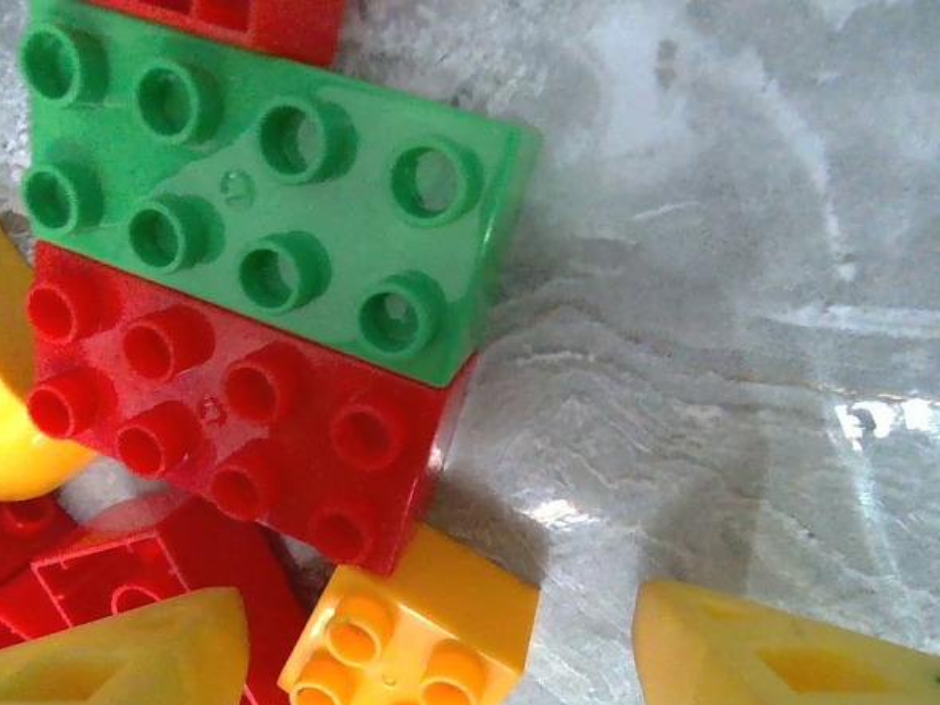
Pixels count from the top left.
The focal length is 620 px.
| sideways offset of the small orange brick located at (409, 650) from fingertips (cm; use signs: + is right) | -0.5 |
| the small orange brick located at (409, 650) camera depth (cm) | 9.4 |
| gripper-frame up/down to the small orange brick located at (409, 650) (cm; count up as positive) | -0.5 |
